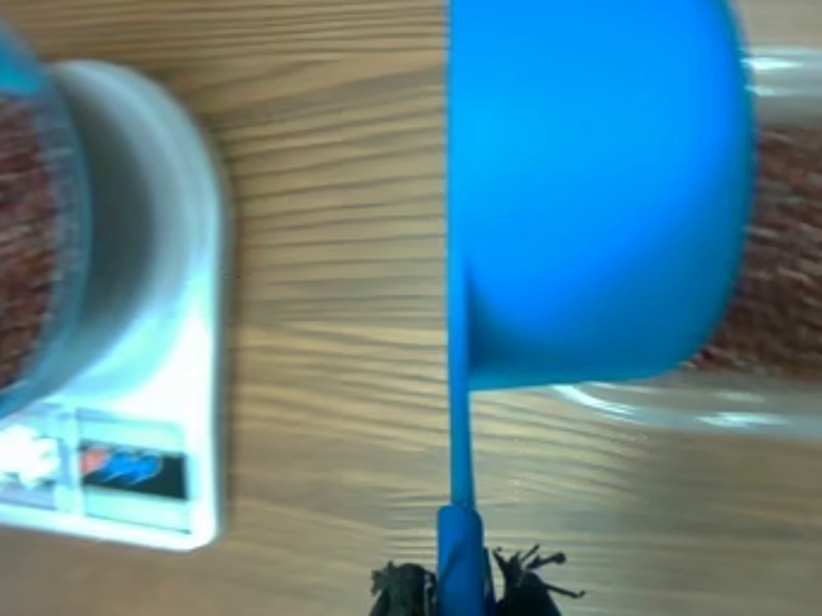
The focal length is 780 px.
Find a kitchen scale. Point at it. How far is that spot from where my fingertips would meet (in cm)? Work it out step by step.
Where the fingertips would meet: pixel (487, 610), depth ≈ 9.5 cm
Kitchen scale: pixel (99, 468), depth ≈ 36.7 cm
Forward = object depth - fingertip depth = 36.7 - 9.5 = 27.2 cm
Right of the fingertips ≈ -18.5 cm
Down from the fingertips ≈ 3.3 cm
Distance = sqrt(forward^2 + right^2 + down^2) = sqrt(27.2^2 + (-18.5)^2 + 3.3^2) = 33.1 cm
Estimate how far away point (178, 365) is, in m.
0.349
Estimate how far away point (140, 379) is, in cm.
35.4
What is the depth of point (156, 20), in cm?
36.8
